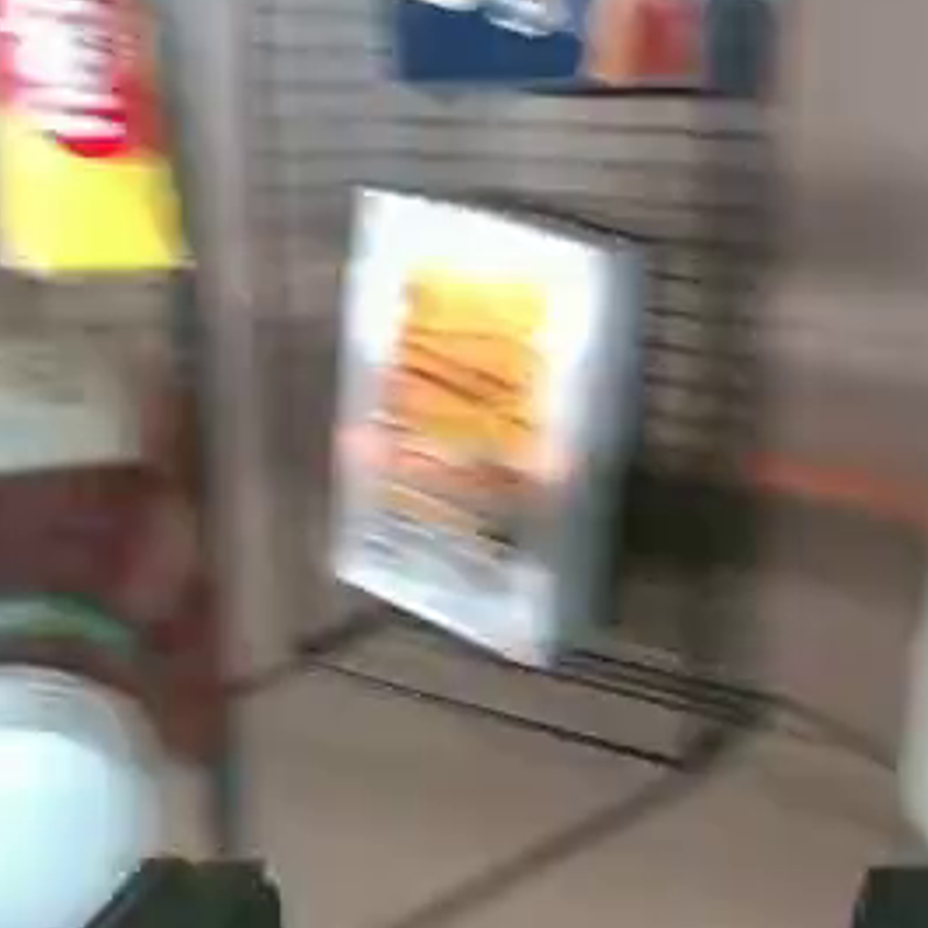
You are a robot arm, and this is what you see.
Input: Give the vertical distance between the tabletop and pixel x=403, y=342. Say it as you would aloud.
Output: Five centimetres
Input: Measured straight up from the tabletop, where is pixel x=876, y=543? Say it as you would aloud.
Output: Zero centimetres
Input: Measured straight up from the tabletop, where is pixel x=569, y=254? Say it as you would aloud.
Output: Five centimetres
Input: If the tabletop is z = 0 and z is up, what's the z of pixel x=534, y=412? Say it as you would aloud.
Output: Five centimetres
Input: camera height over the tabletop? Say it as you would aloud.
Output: Forty-four centimetres
